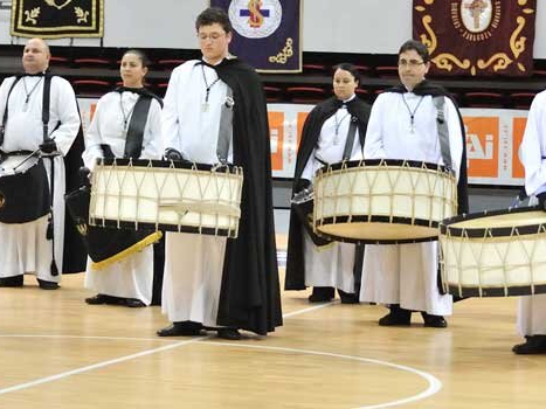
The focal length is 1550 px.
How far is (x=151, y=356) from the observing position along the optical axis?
773cm

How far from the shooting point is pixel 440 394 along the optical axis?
21.7 ft

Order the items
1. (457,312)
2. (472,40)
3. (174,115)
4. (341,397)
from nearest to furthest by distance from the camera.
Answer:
(341,397)
(174,115)
(457,312)
(472,40)

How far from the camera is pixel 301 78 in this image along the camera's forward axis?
67.3 feet

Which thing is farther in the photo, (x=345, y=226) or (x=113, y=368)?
(x=345, y=226)

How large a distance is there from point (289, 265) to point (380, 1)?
9.82 metres

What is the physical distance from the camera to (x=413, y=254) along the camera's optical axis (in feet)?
31.4

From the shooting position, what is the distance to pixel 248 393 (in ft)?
21.6

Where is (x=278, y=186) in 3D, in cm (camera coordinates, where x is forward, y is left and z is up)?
(1975, -8, 23)

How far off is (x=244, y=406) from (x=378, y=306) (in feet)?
15.3

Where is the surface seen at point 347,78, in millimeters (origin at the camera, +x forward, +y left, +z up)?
(10941, -526, 885)

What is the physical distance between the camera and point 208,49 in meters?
8.44

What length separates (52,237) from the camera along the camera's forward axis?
11564 mm

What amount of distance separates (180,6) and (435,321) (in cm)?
1212

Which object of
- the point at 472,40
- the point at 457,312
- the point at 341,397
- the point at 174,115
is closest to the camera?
the point at 341,397

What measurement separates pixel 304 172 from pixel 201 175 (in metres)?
3.41

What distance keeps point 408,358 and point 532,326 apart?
29.3 inches

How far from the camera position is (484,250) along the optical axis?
715cm

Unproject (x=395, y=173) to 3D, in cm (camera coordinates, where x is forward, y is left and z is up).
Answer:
(833, -66, 17)

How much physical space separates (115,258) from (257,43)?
10227 millimetres

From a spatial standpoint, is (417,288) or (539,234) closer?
(539,234)

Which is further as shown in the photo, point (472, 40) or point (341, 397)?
point (472, 40)

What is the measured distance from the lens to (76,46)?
21.4m
